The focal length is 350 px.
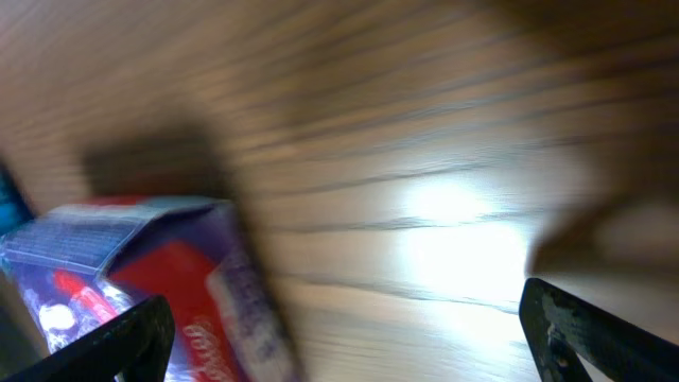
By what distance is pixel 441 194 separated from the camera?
0.331ft

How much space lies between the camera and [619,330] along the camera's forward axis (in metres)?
0.065

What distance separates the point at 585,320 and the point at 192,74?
5.42 inches

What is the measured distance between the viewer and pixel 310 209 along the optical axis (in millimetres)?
128

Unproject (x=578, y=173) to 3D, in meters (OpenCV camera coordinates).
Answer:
(0.058, -0.004, 0.082)

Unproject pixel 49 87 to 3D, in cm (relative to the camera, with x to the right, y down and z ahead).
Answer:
(-15.1, -5.4, 17.9)

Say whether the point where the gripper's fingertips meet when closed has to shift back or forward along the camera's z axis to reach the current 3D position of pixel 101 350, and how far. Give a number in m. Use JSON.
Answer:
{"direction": "back", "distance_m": 0.026}

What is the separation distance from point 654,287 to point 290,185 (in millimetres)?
108

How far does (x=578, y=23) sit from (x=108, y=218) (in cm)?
16.4

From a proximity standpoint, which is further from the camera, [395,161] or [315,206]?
[315,206]

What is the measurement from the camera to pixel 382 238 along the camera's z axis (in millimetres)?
118

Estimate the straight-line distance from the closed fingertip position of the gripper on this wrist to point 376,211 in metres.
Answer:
0.036

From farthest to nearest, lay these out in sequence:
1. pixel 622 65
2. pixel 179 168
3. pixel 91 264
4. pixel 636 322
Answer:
pixel 179 168, pixel 91 264, pixel 636 322, pixel 622 65

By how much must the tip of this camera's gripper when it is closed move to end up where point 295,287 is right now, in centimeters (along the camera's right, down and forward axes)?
(-1.8, 0.9, 5.8)

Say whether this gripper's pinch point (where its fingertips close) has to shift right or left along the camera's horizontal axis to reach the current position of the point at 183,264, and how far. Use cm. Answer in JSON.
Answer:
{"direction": "left", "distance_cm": 5.6}

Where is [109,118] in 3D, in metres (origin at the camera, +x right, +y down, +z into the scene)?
(-0.109, -0.034, 0.165)

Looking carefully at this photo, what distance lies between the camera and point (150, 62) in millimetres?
135

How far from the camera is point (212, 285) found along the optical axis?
13.3cm

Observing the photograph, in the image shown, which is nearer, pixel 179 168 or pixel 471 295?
pixel 471 295

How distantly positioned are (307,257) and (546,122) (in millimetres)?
96

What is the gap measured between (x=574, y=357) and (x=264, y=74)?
11.5cm

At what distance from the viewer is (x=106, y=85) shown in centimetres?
15.5

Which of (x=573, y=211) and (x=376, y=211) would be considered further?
(x=376, y=211)

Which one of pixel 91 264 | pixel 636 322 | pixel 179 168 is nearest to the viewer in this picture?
pixel 636 322

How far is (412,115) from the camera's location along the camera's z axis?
9.5 centimetres

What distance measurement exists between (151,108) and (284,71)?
74 mm

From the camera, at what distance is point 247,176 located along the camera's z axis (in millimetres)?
136
